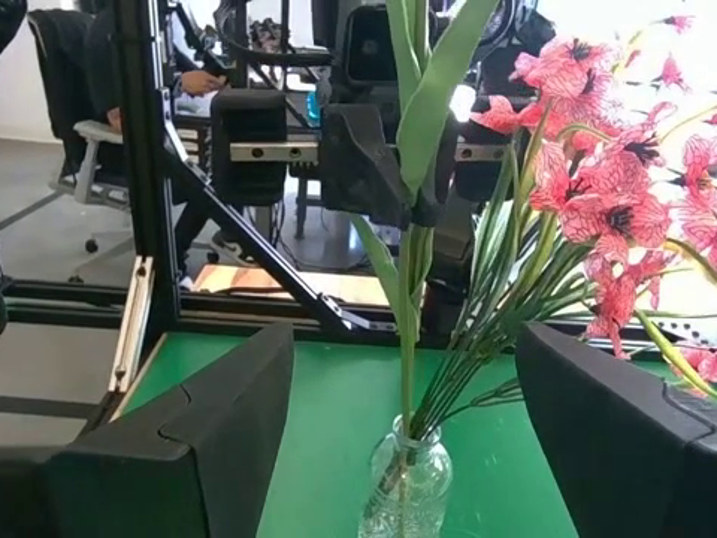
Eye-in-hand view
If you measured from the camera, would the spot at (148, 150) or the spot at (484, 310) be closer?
the spot at (484, 310)
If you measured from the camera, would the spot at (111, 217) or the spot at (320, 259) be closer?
the spot at (320, 259)
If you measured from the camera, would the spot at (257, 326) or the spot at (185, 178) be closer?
the spot at (185, 178)
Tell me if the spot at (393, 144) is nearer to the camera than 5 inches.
no
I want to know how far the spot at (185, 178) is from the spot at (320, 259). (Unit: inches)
approximately 77.8 inches
